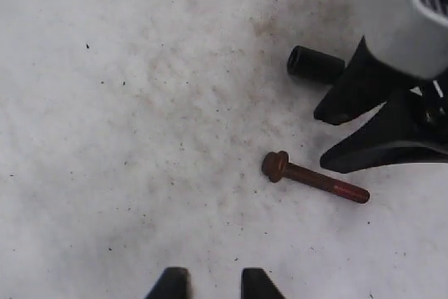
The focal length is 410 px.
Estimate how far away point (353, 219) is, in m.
0.269
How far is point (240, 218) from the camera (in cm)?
24.9
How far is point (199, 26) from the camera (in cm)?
26.7
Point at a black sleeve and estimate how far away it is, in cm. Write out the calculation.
Position in the image: (315, 63)
Endpoints: (310, 81), (320, 52)
Size in the image = √((320 - 310)² + (81 - 52)²) = 31 px
Real size ≈ 1.9 cm
Depth = focal length × real size / size in the image = 410 × 1.9 / 31 = 25.1 cm
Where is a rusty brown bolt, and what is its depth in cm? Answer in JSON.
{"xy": [314, 177], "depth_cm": 25.7}
